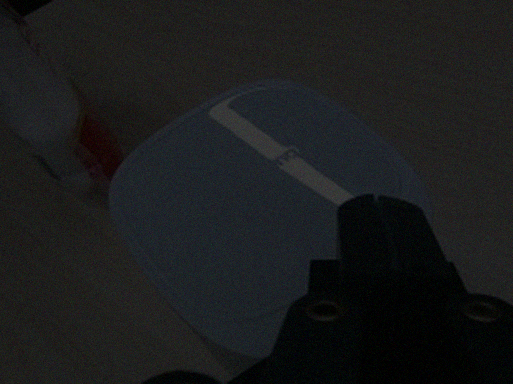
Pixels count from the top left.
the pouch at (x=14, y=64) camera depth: 25.5 centimeters
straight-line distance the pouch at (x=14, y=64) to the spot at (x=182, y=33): 22.3 centimeters
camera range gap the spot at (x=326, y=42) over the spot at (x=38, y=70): 12.7 centimeters
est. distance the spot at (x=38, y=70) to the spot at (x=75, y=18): 29.8 centimeters
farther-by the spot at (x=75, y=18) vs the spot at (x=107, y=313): 26.0 centimeters
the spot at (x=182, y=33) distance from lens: 45.5 centimeters
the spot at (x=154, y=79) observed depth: 41.3 centimeters
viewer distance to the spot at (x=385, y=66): 35.1 centimeters
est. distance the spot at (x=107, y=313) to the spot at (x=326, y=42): 26.3 centimeters
